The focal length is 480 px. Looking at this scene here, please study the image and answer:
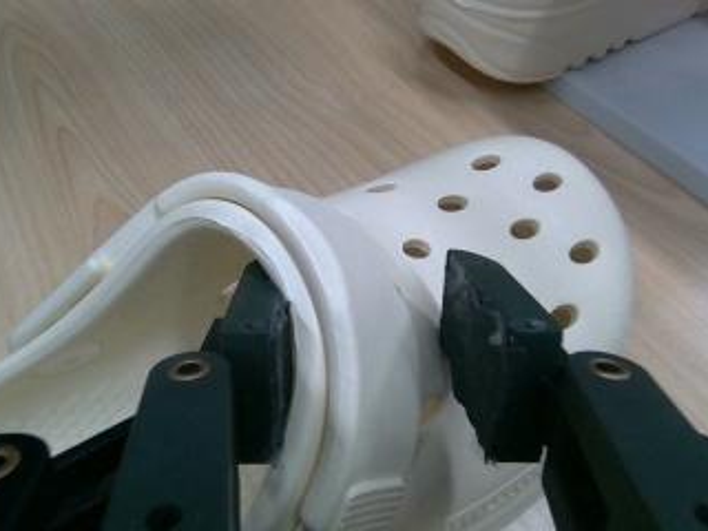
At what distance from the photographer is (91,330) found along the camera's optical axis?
0.14m

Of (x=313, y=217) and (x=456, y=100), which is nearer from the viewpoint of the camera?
(x=313, y=217)

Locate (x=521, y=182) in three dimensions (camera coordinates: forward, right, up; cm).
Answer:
(13.8, 4.7, 2.3)

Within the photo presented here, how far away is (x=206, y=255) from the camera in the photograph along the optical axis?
11.9 centimetres

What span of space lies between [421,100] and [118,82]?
169 millimetres

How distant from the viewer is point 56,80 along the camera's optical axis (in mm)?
264

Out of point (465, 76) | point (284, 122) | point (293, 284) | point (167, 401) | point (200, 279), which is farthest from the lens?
point (465, 76)

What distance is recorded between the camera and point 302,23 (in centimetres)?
29.5

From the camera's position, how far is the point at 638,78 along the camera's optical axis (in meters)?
0.26

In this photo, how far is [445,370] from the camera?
0.319ft

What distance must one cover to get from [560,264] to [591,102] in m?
0.17

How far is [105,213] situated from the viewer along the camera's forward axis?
0.21 m

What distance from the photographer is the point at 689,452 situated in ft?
0.18

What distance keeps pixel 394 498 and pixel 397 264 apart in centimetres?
4.6

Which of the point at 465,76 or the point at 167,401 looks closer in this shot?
the point at 167,401

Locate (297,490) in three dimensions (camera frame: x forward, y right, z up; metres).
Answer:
(0.074, -0.009, -0.035)

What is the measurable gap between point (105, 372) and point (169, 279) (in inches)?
2.06

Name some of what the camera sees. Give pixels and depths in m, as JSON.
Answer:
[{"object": "clog", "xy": [481, 222], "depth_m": 0.126}]
